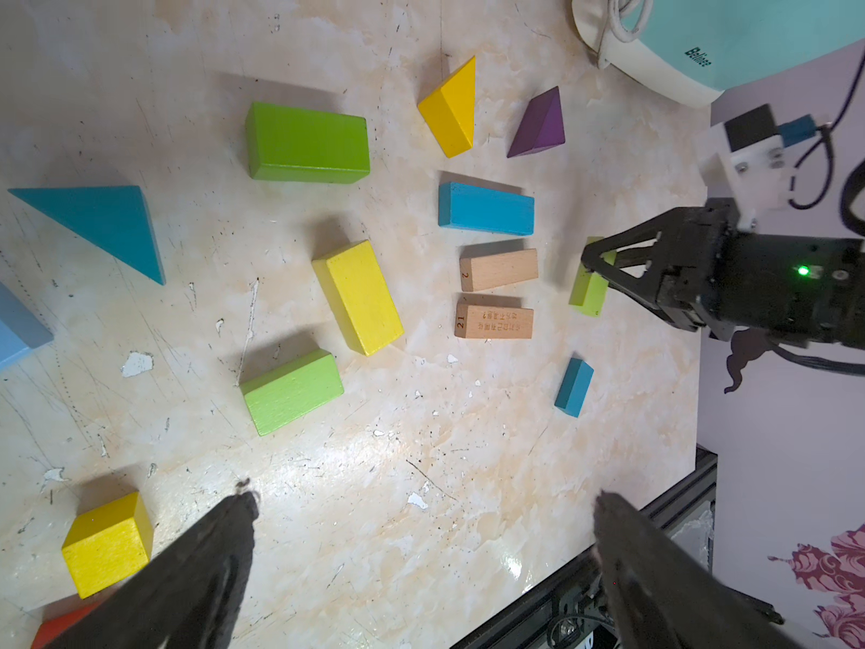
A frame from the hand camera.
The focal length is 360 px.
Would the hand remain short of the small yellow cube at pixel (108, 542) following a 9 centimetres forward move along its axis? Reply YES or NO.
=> NO.
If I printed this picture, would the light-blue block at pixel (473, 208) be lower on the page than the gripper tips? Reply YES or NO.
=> NO.
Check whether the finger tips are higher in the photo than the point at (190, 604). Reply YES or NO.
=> YES.
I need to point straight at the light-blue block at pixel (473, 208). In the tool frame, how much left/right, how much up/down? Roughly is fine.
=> Right by 4 centimetres and up by 3 centimetres.
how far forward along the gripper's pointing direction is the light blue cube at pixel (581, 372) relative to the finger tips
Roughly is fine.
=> 24 centimetres.
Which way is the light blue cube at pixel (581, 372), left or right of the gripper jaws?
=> Right.
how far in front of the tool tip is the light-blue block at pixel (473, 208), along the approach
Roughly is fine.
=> 21 centimetres.
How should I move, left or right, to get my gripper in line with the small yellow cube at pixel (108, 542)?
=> Left.
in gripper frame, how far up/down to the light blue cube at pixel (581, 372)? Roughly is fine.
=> Down by 13 centimetres.
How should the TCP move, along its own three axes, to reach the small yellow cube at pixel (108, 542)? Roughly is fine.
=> Left by 14 centimetres, down by 7 centimetres and forward by 4 centimetres.
